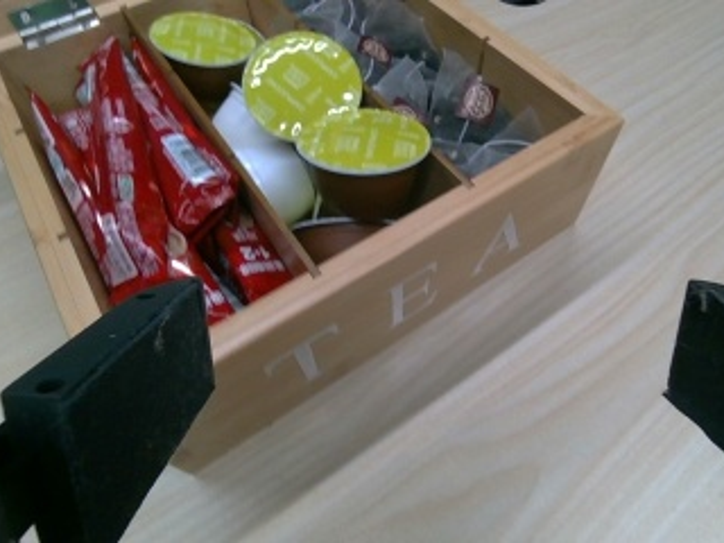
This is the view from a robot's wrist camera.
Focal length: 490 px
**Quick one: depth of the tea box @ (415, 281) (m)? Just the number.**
0.200

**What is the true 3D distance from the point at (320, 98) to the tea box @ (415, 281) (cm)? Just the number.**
9.4

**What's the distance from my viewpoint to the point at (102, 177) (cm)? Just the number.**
19.7

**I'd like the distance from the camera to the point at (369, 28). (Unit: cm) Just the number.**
27.8

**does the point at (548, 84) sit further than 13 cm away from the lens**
yes

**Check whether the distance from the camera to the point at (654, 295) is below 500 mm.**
yes

